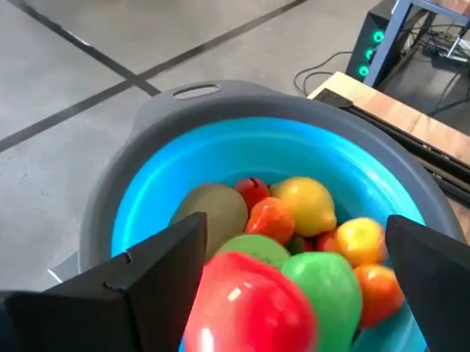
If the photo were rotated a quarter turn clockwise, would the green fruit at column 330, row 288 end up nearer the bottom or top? Bottom
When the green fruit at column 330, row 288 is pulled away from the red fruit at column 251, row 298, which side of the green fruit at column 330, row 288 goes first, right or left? Right
